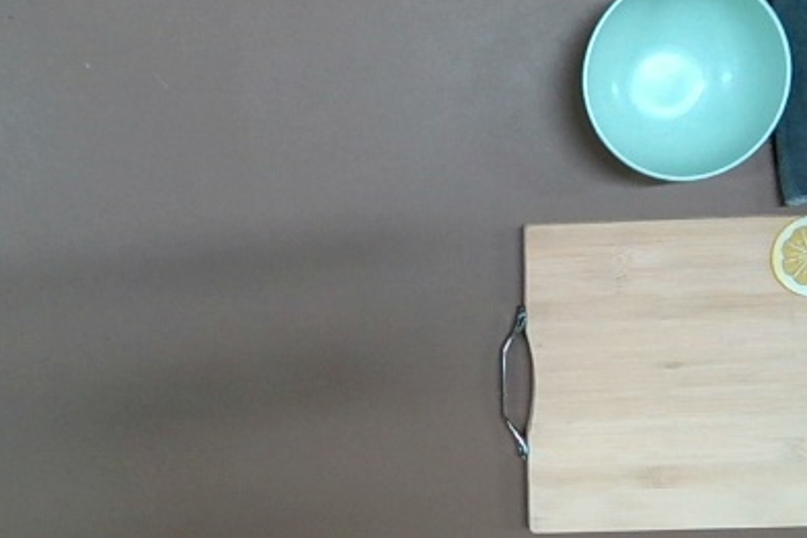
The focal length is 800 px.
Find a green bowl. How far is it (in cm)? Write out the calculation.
Pixel: (686, 64)
Opposite edges: (584, 74), (789, 74)
Size in the image = 789 - 584 = 205 px
Physical size ≈ 13.3 cm
Depth = focal length · physical size / size in the image = 800 · 13.3 / 205 = 51.9 cm
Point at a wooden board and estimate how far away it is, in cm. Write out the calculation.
Pixel: (695, 387)
Opposite edges: (752, 219), (758, 527)
Size in the image = √((758 - 752)² + (527 - 219)²) = 308 px
Physical size ≈ 23.6 cm
Depth = focal length · physical size / size in the image = 800 · 23.6 / 308 = 61.3 cm
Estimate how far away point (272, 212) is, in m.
0.579
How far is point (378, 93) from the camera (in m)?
0.563
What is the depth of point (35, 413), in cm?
61.0
